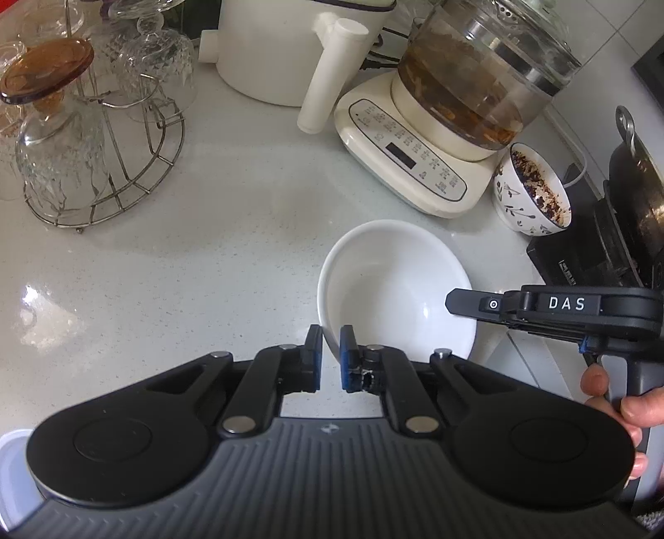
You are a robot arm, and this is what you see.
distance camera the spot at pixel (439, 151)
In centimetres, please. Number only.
29.4

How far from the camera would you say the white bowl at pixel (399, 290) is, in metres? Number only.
0.223

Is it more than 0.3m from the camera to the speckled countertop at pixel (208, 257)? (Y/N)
N

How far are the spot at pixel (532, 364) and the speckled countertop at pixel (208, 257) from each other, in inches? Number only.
13.6

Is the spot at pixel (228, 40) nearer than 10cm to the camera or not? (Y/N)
N

